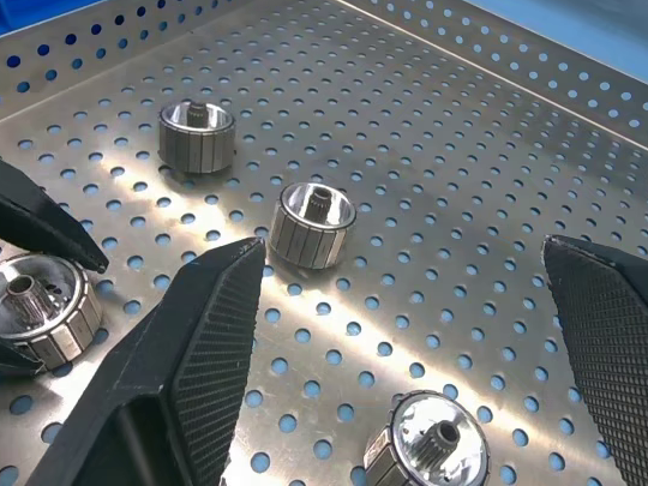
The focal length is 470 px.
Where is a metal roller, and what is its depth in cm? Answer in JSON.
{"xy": [315, 216], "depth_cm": 22.0}
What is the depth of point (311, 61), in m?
0.355
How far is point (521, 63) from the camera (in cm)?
38.7
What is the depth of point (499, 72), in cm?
39.9
